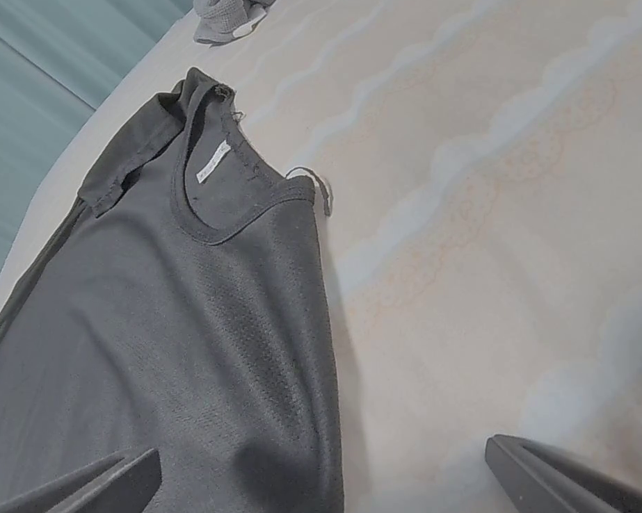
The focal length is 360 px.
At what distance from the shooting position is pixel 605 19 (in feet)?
0.357

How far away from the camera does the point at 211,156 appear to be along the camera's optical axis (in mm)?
234

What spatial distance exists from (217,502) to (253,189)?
0.468ft

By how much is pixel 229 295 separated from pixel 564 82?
157 mm

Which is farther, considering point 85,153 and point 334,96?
point 85,153

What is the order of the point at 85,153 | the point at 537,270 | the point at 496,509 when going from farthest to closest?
the point at 85,153
the point at 537,270
the point at 496,509

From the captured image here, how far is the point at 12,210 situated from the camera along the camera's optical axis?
5.328ft

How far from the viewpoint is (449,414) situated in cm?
8.4

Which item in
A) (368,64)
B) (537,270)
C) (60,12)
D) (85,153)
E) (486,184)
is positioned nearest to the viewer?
(537,270)

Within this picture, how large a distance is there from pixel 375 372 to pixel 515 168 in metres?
0.078

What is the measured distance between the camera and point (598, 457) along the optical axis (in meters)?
0.060

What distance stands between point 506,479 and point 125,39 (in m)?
1.780

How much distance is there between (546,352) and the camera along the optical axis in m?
0.078

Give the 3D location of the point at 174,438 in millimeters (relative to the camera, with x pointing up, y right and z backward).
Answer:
(-72, -59, -127)

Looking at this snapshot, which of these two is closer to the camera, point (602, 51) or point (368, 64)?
point (602, 51)

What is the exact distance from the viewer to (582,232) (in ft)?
0.278

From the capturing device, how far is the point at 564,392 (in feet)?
0.232

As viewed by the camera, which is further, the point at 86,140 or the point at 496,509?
the point at 86,140

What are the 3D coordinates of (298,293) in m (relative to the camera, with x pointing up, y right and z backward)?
(-0.013, -0.008, -0.130)

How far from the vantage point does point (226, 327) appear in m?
0.143

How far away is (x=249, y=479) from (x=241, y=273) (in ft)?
0.276

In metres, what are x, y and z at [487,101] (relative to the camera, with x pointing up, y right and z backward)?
(0.060, 0.064, -0.126)

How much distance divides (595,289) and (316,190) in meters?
0.116
